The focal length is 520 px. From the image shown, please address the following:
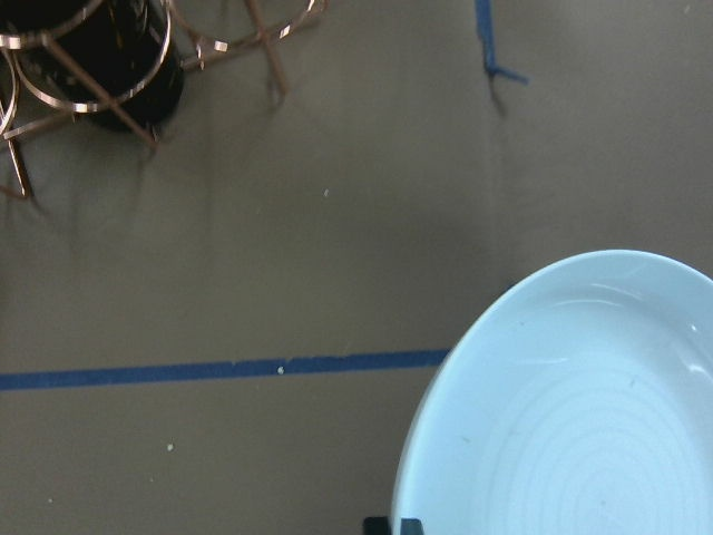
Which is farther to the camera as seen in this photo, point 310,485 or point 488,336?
point 310,485

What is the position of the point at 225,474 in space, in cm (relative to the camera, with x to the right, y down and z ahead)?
(-7.7, 11.9, 30.4)

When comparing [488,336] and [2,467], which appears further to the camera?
[2,467]

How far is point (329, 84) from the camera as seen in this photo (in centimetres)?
33.7

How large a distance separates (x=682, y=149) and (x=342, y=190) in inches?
8.53

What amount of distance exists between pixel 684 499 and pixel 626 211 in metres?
0.179

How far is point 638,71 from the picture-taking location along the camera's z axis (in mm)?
335

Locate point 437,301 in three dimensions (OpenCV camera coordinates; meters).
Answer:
(0.049, 0.019, 0.316)

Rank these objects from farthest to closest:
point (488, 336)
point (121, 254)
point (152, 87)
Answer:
point (121, 254)
point (152, 87)
point (488, 336)

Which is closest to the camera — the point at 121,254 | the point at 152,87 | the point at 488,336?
the point at 488,336

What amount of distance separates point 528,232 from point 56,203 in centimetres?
29.8

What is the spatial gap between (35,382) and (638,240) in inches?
14.95

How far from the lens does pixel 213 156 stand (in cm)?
33.2

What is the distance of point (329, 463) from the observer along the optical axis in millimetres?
304

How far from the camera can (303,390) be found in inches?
12.20

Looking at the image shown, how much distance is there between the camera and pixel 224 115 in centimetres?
33.5

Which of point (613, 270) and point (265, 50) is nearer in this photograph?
point (613, 270)

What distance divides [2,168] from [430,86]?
0.281 meters

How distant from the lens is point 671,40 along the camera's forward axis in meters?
0.338

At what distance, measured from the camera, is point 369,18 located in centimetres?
34.3

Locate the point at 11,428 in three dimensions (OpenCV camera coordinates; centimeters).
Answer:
(-20.8, 9.5, 31.0)

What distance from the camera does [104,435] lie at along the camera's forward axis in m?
0.308

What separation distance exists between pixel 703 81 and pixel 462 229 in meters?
0.186
